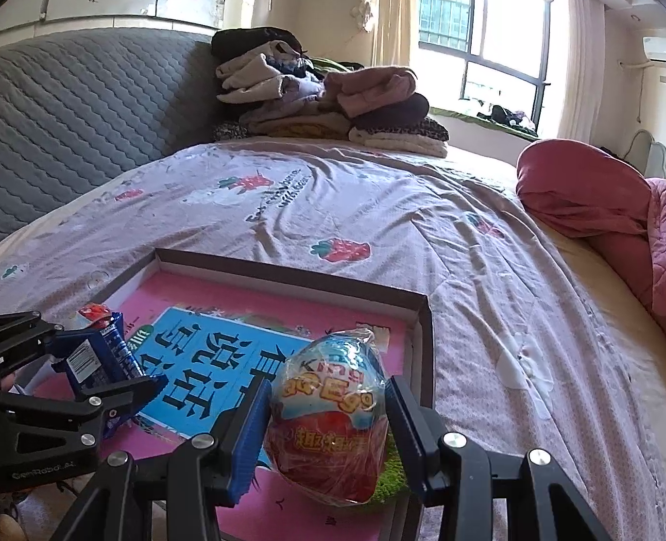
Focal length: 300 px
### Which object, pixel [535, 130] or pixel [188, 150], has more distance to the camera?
Pixel [535, 130].

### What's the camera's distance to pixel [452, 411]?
About 185 millimetres.

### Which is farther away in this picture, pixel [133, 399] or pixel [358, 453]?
Pixel [133, 399].

